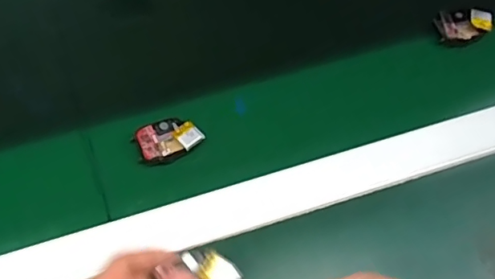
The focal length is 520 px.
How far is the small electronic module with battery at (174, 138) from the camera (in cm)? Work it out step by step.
Edges: (140, 156), (203, 133)
True size ≈ 5.7 cm
Size in the image = √((203 - 140)² + (156 - 133)²) = 67 px
Distance = focal length × true size / size in the image = 520 × 5.7 / 67 = 44.2 cm
